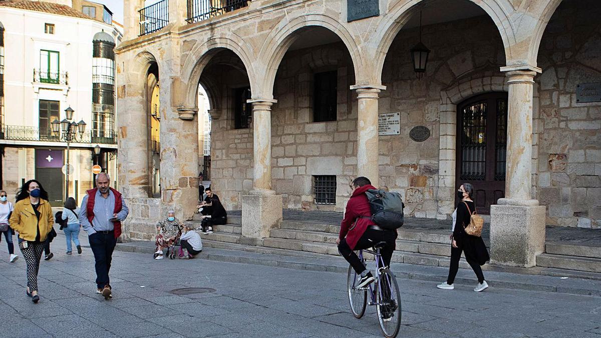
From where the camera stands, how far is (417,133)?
14.0 meters

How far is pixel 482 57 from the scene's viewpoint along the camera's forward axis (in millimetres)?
12891

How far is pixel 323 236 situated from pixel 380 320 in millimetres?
6306

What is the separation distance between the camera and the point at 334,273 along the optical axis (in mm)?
10438

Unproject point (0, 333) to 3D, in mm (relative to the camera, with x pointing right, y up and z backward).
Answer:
(-2992, -1645, -6176)

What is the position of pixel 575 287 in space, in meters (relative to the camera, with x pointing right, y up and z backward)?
(3.57, -1.54, -8.04)

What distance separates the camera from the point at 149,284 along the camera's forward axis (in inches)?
367

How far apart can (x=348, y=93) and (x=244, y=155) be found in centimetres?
440

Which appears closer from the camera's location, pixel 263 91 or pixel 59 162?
pixel 263 91

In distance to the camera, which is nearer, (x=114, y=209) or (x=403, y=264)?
(x=114, y=209)

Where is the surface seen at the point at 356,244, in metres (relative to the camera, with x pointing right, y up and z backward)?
(0.56, -0.75, -6.20)

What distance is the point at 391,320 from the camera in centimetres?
583

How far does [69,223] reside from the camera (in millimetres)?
14266

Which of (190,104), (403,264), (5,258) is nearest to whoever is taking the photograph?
(403,264)

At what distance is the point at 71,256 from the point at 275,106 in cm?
679

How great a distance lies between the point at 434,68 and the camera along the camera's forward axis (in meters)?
13.8

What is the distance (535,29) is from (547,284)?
151 inches

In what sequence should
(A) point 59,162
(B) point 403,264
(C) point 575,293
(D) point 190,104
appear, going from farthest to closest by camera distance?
(A) point 59,162 → (D) point 190,104 → (B) point 403,264 → (C) point 575,293

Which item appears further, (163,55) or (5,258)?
(163,55)

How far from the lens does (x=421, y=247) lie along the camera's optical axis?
35.3 feet

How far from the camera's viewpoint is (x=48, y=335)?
6043 mm

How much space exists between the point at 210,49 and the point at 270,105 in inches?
101

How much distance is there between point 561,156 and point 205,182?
57.8 feet
